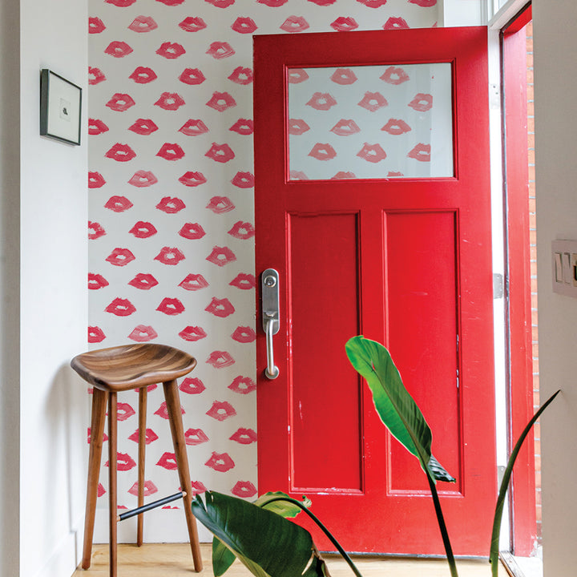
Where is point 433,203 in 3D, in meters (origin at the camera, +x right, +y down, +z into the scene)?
(0.56, -0.33, 2.22)

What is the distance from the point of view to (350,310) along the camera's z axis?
2281 millimetres

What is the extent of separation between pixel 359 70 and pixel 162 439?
5.68 ft

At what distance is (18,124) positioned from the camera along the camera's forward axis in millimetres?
1862

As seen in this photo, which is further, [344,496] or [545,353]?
[344,496]

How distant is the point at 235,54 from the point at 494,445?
6.23 feet

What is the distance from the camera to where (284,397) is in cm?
228

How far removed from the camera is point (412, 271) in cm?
225

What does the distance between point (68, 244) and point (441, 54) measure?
1632 mm

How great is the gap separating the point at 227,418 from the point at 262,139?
117 centimetres

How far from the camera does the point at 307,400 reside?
7.54 ft

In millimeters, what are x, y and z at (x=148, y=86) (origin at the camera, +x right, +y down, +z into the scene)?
(-593, -857, 2408)

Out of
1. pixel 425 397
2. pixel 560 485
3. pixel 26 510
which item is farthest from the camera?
pixel 425 397

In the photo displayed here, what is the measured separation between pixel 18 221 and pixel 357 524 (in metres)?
1.68

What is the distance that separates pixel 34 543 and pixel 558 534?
166 centimetres

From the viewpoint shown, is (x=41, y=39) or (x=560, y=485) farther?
(x=41, y=39)

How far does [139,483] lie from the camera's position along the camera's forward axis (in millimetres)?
2307

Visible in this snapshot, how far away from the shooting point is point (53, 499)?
212 cm

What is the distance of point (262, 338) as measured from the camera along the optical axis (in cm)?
229

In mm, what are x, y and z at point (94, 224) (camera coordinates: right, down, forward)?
(-835, -274, 2441)

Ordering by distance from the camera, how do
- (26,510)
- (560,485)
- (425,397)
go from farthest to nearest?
1. (425,397)
2. (26,510)
3. (560,485)

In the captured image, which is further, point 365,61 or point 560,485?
point 365,61

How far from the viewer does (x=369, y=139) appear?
2.27 meters
